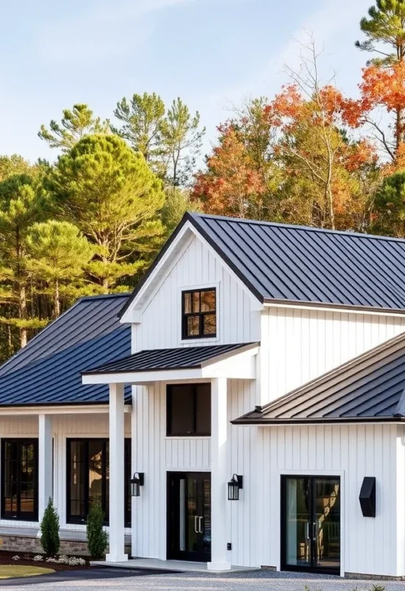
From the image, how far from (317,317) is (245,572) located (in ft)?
18.4

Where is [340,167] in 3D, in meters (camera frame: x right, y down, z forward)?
(5.84, -5.42, 50.93)

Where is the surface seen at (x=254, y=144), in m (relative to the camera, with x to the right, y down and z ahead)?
(2.35, -6.88, 54.59)

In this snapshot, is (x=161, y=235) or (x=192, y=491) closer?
(x=192, y=491)

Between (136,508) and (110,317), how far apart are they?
8369 millimetres

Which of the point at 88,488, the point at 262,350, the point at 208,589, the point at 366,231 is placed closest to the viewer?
the point at 208,589

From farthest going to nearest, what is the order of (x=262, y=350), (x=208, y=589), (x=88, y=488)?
(x=88, y=488) > (x=262, y=350) > (x=208, y=589)

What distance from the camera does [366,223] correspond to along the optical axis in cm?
4962

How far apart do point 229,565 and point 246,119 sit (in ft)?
110

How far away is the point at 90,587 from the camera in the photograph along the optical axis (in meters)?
20.7

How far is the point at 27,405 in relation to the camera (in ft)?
99.0

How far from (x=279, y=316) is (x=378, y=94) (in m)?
27.7

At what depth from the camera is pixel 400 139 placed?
51.0 meters

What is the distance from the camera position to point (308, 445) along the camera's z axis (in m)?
23.2

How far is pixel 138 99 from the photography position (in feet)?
212

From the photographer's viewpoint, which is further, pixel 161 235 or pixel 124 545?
pixel 161 235

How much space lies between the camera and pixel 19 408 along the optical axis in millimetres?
30659

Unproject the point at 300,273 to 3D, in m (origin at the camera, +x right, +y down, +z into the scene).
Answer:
(2.13, -0.49, 26.14)

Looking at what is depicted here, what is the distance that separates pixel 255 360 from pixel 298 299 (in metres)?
1.53

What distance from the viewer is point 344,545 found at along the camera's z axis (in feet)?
73.6

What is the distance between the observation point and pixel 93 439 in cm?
3080

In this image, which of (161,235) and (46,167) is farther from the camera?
(46,167)

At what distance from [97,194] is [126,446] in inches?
836
